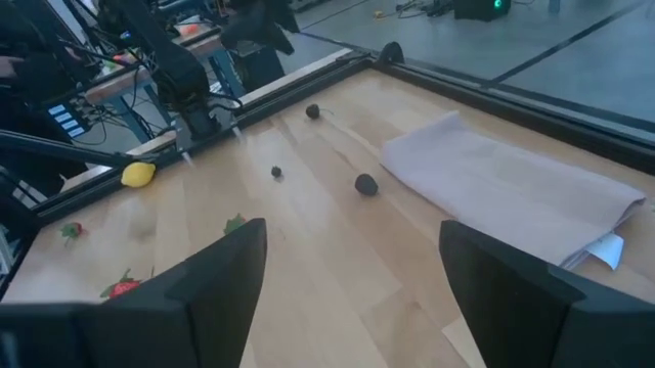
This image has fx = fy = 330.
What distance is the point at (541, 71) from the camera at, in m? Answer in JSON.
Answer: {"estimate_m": 2.16}
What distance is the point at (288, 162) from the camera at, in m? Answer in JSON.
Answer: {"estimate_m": 0.52}
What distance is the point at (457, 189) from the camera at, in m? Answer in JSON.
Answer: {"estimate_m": 0.35}
